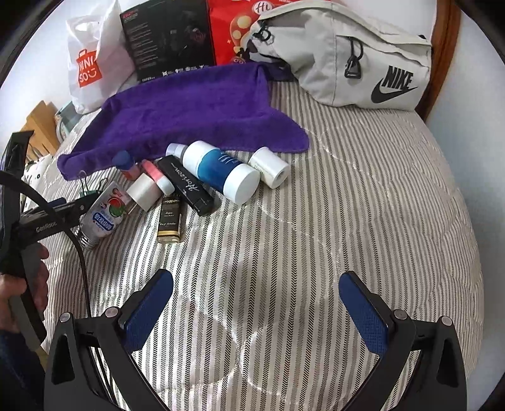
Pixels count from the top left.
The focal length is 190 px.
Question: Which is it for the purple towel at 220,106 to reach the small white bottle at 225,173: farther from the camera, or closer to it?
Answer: closer

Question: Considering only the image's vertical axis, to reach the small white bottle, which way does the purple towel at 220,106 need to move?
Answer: down

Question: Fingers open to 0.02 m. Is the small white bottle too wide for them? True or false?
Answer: true

